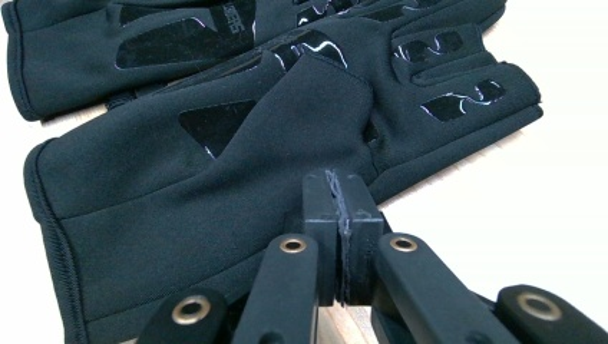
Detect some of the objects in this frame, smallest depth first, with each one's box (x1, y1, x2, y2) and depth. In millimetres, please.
- black glove: [26, 1, 541, 343]; 124 mm
- black glove: [3, 0, 356, 120]; 156 mm

